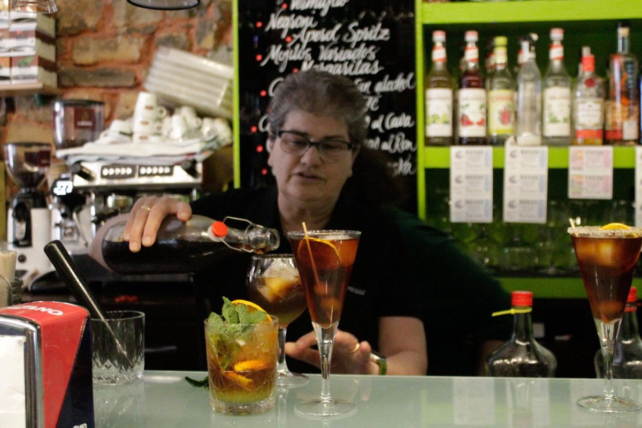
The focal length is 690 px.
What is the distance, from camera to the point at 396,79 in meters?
2.31

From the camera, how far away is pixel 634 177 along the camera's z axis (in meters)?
2.48

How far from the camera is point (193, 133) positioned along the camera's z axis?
261cm

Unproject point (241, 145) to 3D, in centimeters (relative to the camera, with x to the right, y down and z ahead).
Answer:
(-27, -24, 237)

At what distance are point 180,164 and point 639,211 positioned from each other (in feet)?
4.97

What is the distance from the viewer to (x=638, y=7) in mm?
2172

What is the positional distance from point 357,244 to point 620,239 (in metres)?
0.33

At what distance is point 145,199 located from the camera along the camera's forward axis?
1412mm

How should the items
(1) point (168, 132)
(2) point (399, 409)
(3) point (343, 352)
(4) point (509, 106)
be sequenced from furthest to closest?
(1) point (168, 132) > (4) point (509, 106) > (3) point (343, 352) > (2) point (399, 409)

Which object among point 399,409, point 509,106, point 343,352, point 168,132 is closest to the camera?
point 399,409

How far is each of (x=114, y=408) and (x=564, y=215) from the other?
1.96m

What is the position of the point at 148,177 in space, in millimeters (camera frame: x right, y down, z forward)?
(-588, -125, 2354)

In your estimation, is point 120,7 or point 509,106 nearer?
point 509,106

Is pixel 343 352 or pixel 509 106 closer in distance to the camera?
pixel 343 352

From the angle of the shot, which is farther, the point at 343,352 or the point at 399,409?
the point at 343,352

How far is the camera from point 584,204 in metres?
2.46

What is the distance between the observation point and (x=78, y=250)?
94.6 inches

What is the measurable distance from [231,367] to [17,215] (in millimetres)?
2060

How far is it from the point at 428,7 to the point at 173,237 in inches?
54.0

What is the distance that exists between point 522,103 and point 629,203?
0.55 m

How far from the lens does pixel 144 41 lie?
9.71 ft

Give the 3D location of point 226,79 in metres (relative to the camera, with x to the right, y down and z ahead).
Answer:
(-0.38, -0.53, 2.73)

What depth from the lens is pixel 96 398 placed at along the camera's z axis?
0.90 m
